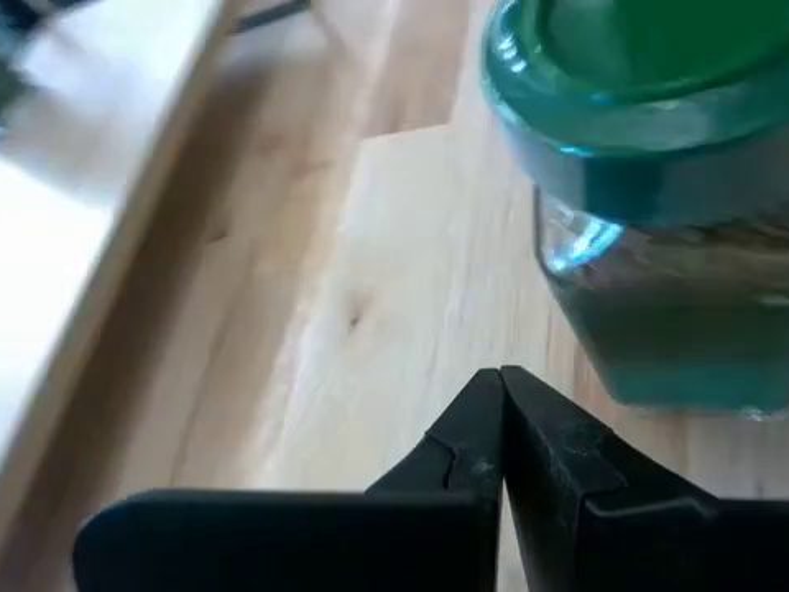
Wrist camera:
1. What planar nudge makes the fingers point straight at the green-capped jar at column 684, row 109? A rough figure will do. Tell me briefly.
Just 1 inch right and 2 inches up.
